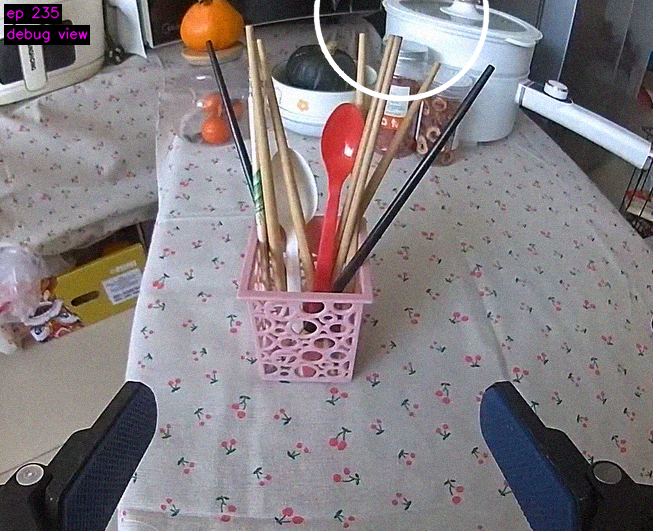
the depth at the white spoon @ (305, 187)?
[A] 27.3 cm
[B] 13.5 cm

A

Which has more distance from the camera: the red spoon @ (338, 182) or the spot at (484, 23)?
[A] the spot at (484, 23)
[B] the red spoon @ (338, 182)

A

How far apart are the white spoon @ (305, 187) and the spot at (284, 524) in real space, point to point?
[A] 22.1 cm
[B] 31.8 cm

A

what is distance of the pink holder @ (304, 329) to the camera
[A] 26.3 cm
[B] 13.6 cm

A

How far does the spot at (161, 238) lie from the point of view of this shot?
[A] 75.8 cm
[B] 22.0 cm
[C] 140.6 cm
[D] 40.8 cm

D

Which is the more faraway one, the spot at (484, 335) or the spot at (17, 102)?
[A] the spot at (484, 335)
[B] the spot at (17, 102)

B

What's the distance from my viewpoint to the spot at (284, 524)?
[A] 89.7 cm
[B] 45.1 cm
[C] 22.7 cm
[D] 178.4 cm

C

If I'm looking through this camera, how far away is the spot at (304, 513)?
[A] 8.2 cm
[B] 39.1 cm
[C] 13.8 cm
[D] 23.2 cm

D

